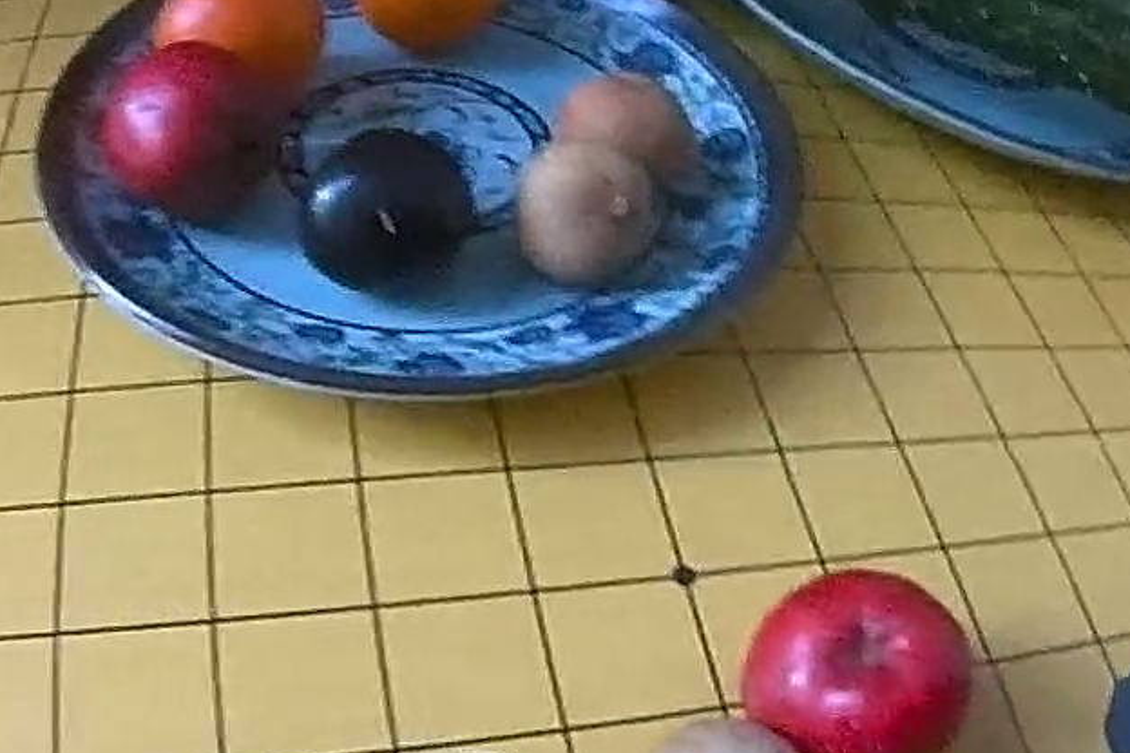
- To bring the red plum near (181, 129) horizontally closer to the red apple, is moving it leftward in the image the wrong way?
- yes
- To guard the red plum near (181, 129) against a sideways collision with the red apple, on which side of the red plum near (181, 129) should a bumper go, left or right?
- right
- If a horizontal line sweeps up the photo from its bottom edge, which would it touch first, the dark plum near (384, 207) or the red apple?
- the red apple
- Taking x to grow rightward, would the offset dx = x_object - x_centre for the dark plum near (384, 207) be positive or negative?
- negative
